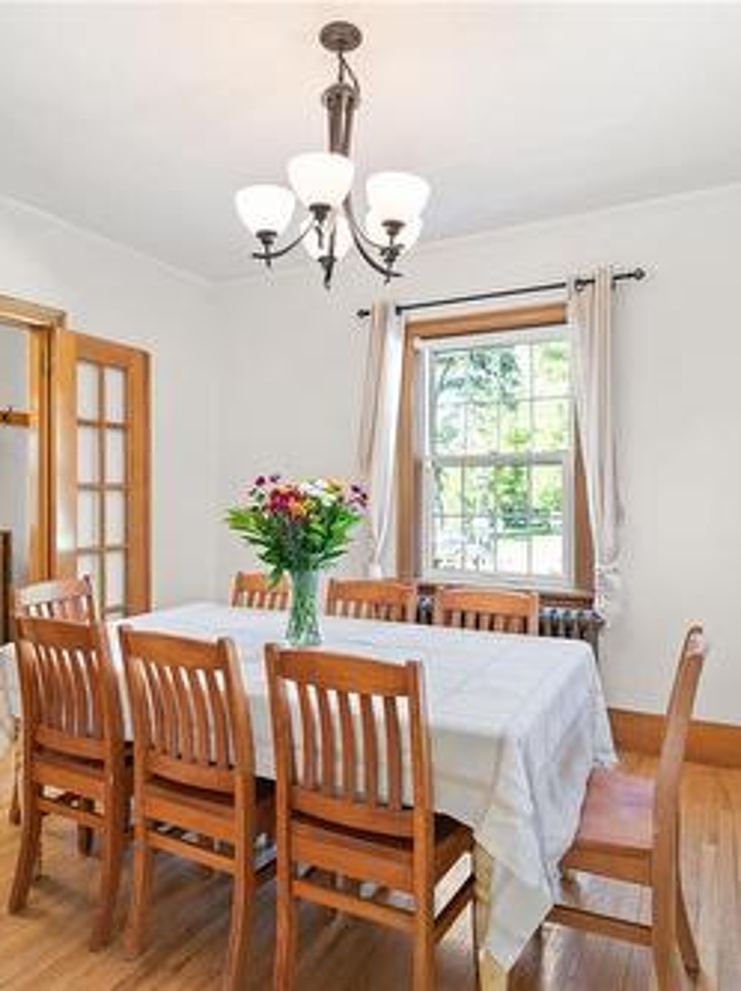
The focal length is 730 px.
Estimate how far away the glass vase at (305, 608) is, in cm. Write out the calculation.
Edge pixels: (303, 570), (303, 647)
Physical span ≈ 25.5 cm
Span in the image = 647 - 570 = 77 px
Depth = focal length · physical span / span in the image = 730 · 25.5 / 77 = 241.8 cm
